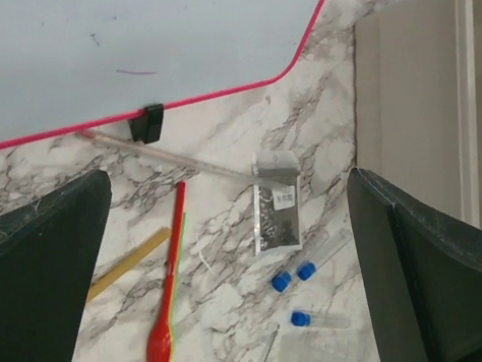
**Question:** Looking at this photo, what's the depth of the small packet? Tell me briefly.
**Answer:** About 41.9 cm from the camera.

**Question:** Longest side of the small packet — how long? Answer in a sentence.
**Answer:** That's around 9.5 cm.

**Question:** Estimate how far the small packet located at x=276, y=235 lies from the whiteboard located at x=43, y=1 in the physical scene. Tell me briefly.
**Answer:** Close to 29.3 cm.

